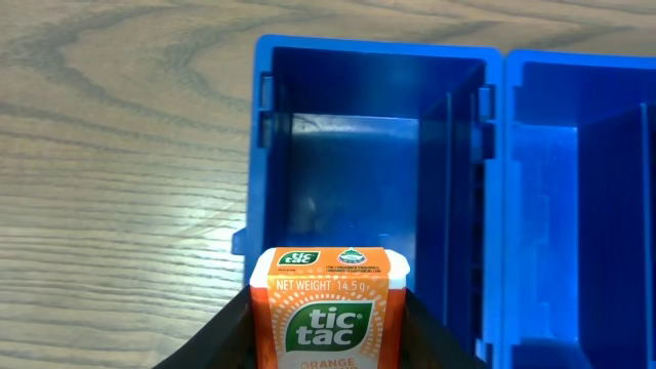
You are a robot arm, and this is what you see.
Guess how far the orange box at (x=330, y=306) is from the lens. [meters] about 0.076 m
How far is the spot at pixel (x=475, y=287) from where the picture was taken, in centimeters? about 12.8 cm
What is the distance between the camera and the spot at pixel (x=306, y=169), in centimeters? about 20.1 cm
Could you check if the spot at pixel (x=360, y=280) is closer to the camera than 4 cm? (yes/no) no
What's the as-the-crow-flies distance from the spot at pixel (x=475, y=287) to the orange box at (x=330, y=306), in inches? about 3.1 in
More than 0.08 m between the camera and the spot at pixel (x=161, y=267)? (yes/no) yes
